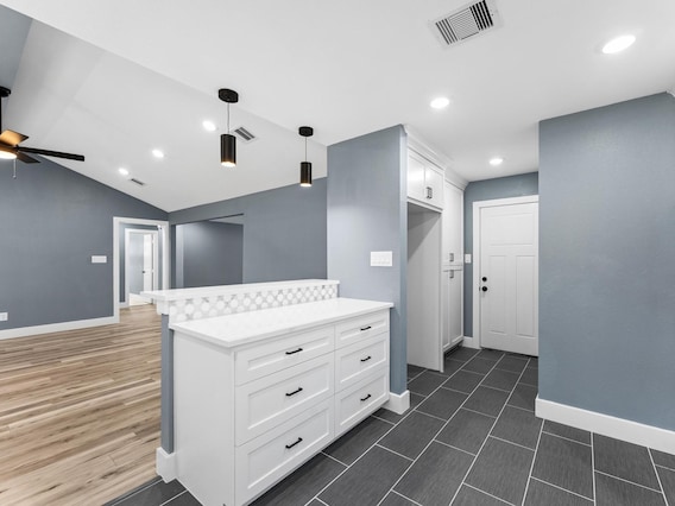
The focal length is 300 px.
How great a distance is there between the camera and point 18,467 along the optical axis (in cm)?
204

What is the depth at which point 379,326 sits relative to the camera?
251 cm

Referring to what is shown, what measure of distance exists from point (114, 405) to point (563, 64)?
4396 mm

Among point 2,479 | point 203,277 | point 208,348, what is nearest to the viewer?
point 208,348

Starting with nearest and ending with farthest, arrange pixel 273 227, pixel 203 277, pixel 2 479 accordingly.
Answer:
pixel 2 479
pixel 273 227
pixel 203 277

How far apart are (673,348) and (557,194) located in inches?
51.8

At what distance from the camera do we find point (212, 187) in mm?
5611

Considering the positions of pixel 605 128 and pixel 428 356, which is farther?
pixel 428 356

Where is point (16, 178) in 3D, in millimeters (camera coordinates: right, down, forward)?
(-5413, -1251, 5372)

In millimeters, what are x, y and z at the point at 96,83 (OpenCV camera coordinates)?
(-2539, -1794, 3328)

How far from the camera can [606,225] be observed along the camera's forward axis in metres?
2.19

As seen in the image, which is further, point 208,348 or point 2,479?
point 2,479

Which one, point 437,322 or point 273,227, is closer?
point 437,322

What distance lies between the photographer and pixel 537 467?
186cm

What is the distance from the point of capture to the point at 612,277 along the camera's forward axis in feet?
7.10

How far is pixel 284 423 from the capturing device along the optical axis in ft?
5.62

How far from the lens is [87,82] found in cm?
334

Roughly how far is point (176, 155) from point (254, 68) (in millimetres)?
3248

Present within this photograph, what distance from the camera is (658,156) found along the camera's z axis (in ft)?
6.59

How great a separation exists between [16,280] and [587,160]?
8060mm

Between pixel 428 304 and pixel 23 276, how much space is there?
6.70 m

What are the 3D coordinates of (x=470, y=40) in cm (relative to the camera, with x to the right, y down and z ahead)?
(74, -117, 163)

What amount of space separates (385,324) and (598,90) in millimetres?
2328
